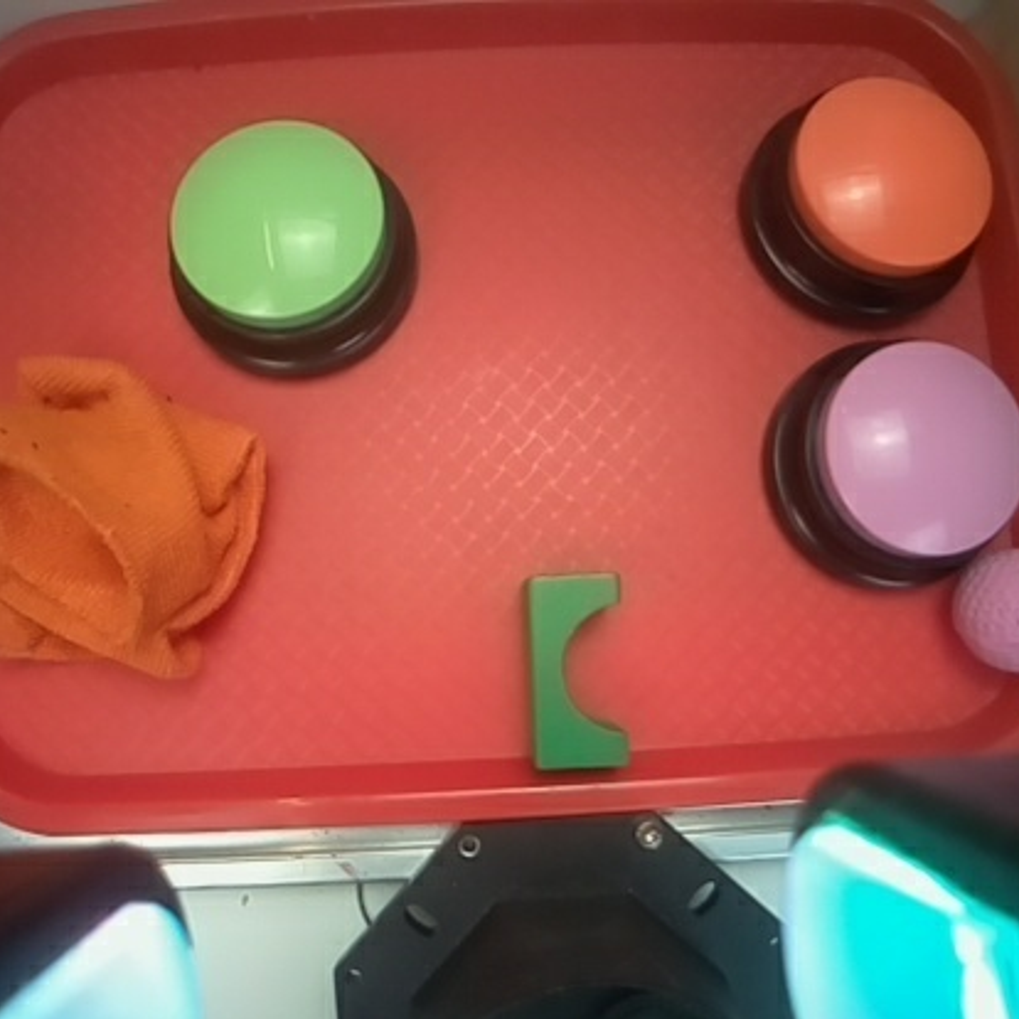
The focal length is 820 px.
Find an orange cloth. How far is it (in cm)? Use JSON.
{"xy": [102, 518], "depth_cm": 22.2}
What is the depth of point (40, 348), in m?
0.288
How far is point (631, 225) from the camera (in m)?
0.294
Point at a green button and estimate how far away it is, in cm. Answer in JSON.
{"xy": [284, 227], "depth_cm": 25.6}
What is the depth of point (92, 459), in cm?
25.0
